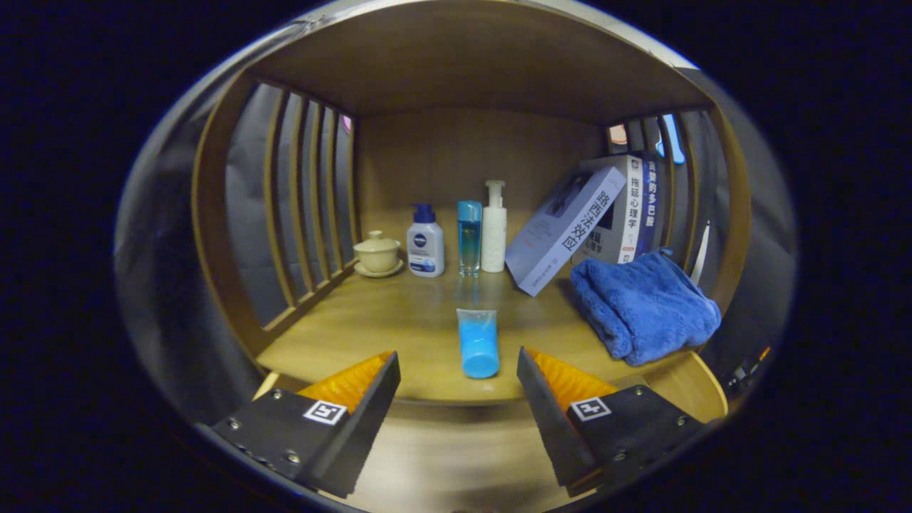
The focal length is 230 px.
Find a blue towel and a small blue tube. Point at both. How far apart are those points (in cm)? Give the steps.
Blue towel: at (653, 315), depth ~ 16.6 cm
Small blue tube: at (482, 332), depth ~ 20.0 cm
Gap across the image ~ 17.0 cm
Depth gap = 20.0 - 16.6 = 3.4 cm
Total distance = sqrt(gap across the image**2 + depth gap**2) = sqrt(17.0**2 + 3.4**2) = 17.3 cm
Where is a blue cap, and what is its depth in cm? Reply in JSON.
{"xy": [470, 207], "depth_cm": 39.1}
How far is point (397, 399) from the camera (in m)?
0.157
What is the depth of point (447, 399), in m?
0.160
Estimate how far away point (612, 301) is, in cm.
20.7
